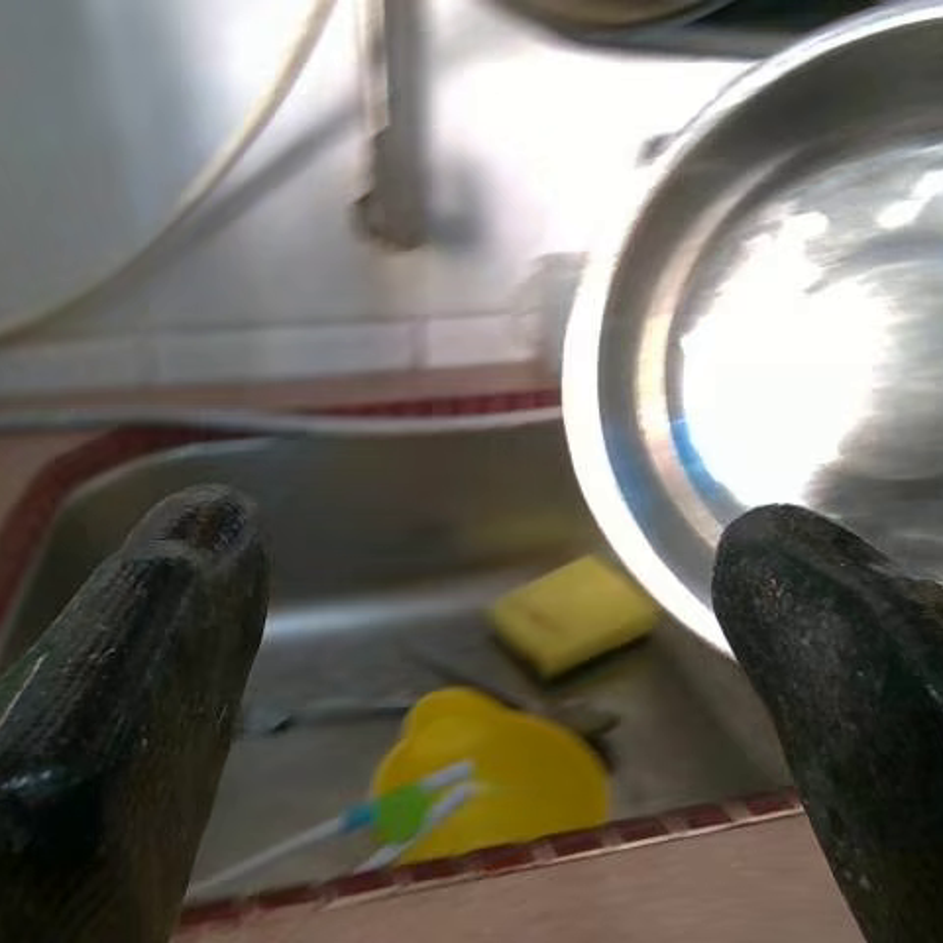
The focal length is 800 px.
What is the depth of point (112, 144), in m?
0.481
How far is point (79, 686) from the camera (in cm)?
6.1
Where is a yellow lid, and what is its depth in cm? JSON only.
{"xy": [492, 776], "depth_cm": 36.6}
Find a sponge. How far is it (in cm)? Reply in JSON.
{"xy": [570, 615], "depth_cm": 53.1}
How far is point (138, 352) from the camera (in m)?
0.535
